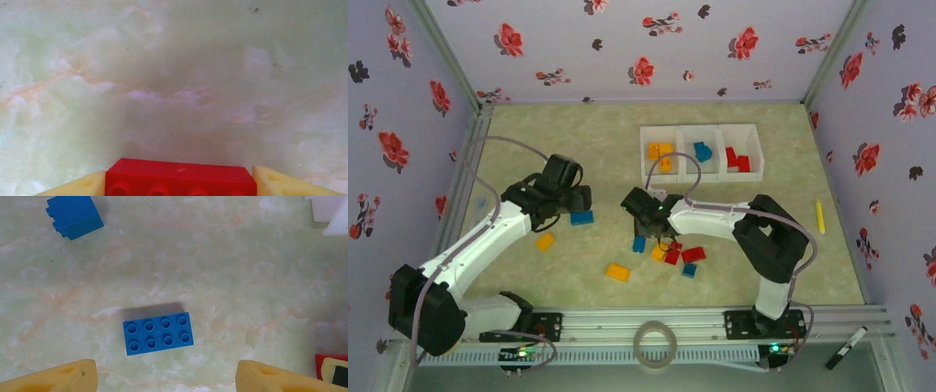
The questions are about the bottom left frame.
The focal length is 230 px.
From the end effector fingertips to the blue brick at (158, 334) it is 120 millimeters.
